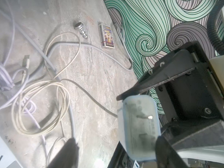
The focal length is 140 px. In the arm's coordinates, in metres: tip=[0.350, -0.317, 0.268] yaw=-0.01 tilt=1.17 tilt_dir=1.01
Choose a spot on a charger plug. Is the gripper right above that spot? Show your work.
Charger plug: pixel (138, 128)
Spot straight below the gripper: (3, 135)
Offset right in the image: about 0.012 m
Offset up in the image: about 0.008 m
Image right, in the arm's axes = (cos(yaw), sin(yaw)) = (cos(-0.01), sin(-0.01)) = (1.000, -0.010)
Image up, in the arm's axes = (-sin(yaw), cos(yaw)) = (0.010, 1.000)
Move = offset right * image right + offset up * image up = 0.012 * (1.000, -0.010) + 0.008 * (0.010, 1.000) = (0.012, 0.008) m
New position = tip + move = (0.350, -0.317) + (0.012, 0.008) = (0.362, -0.309) m
Distance to move = sqrt(0.012^2 + 0.008^2) = 0.014 m
Lined up (within 0.02 m)? 0.014 < 0.02, so yes
